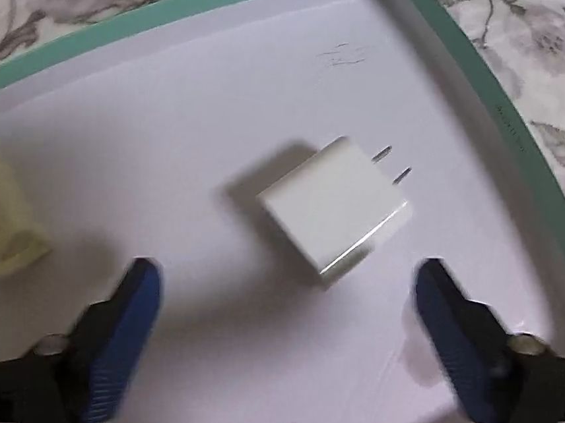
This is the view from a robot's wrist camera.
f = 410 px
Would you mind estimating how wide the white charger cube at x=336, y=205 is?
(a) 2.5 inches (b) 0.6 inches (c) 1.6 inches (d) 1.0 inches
c

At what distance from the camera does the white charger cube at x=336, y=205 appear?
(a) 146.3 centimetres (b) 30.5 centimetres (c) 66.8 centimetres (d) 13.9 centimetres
d

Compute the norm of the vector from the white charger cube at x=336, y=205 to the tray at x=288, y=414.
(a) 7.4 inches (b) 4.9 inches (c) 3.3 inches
c

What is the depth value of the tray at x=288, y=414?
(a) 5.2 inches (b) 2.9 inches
a

